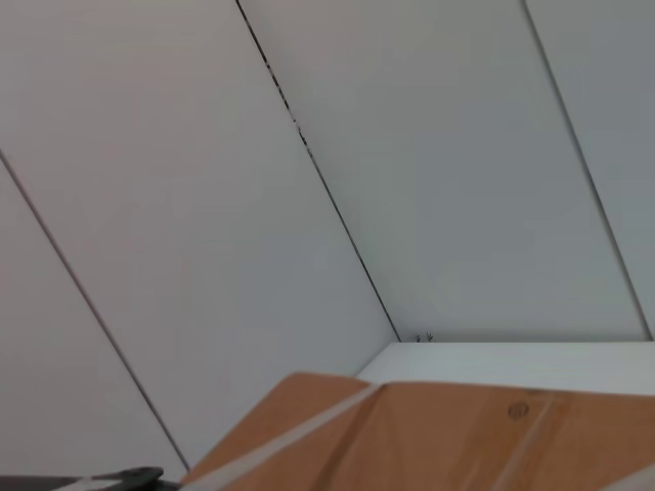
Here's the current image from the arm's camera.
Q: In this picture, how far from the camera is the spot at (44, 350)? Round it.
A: Roughly 75 centimeters
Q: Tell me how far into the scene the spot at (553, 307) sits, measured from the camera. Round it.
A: Roughly 81 centimeters
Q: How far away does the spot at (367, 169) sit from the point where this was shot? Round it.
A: Roughly 93 centimeters
